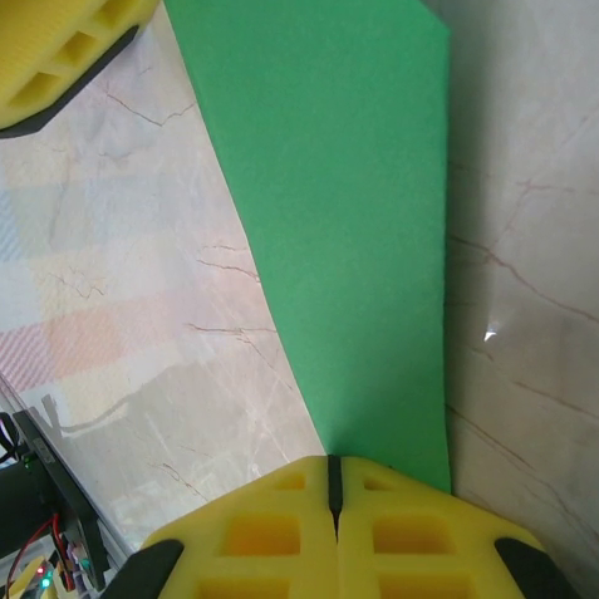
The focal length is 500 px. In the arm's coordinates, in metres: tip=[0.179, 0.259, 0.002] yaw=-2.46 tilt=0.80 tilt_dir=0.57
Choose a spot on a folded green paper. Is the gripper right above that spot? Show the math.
Folded green paper: at (349, 222)
Where the gripper would land: (349, 477)
Offset right in the image ≈ 0.003 m
Offset up in the image ≈ 0.051 m
Image right, in the arm's axes = (cos(yaw), sin(yaw)) = (cos(-2.46), sin(-2.46)) = (-0.777, -0.630)
Image up, in the arm's axes = (-sin(yaw), cos(yaw)) = (0.630, -0.777)
Move = offset right × image right + offset up × image up = 0.003 × (-0.777, -0.630) + 0.051 × (0.630, -0.777) = (0.030, -0.042) m
Target = tip + move = (0.179, 0.259) + (0.030, -0.042) = (0.209, 0.217) m
Distance to move = √(0.030² + (-0.042)²) = 0.052 m
Lined up (within 0.02 m)? 0.052 ≥ 0.02, so no
